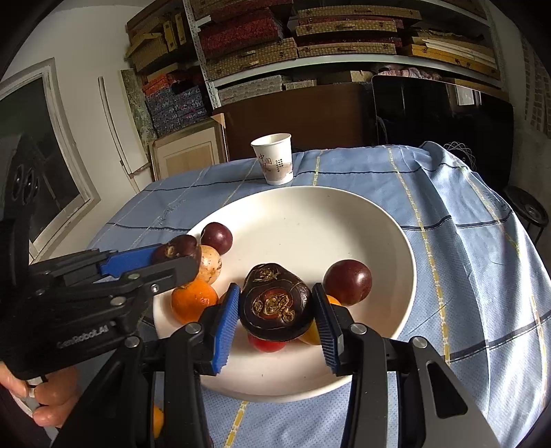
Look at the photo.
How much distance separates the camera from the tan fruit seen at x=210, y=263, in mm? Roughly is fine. 200
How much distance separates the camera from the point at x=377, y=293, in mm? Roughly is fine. 165
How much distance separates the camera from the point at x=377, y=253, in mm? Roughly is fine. 196
